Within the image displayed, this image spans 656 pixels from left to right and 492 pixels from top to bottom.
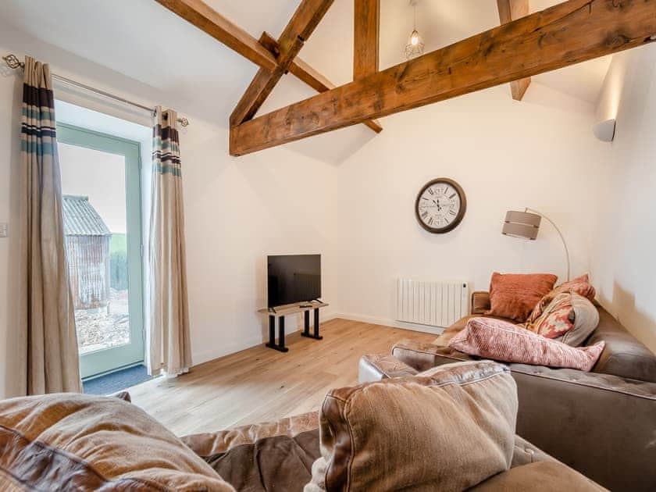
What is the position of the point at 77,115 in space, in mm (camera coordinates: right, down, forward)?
(-1990, -1034, 2396)

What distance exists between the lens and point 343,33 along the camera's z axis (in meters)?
3.10

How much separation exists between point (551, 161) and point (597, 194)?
1.83 feet

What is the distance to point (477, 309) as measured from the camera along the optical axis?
3.22 metres

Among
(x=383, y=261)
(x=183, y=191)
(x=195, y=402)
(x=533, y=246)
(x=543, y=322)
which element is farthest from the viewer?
(x=383, y=261)

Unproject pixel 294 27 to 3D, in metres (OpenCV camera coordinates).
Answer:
(-0.31, -1.98, 2.73)

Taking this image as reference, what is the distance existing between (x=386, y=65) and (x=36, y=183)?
372 cm

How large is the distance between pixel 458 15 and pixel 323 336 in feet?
12.8

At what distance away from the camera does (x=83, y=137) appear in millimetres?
2584

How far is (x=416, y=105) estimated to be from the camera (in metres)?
2.12

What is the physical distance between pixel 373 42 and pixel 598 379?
2465mm

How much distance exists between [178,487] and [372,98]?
2.39m

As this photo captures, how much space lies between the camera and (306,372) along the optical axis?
9.54 ft

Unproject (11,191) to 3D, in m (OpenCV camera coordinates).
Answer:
(-2.07, -0.35, 1.97)

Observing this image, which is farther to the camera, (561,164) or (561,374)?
(561,164)

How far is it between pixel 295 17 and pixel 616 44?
2.35 metres

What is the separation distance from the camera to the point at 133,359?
9.73ft

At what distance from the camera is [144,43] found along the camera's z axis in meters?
2.34

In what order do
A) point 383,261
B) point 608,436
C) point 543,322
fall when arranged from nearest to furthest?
point 608,436, point 543,322, point 383,261

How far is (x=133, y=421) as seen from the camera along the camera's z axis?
60 centimetres

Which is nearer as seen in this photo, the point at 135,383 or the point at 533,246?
the point at 135,383

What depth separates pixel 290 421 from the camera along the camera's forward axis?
1.20m

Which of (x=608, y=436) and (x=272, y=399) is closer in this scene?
(x=608, y=436)
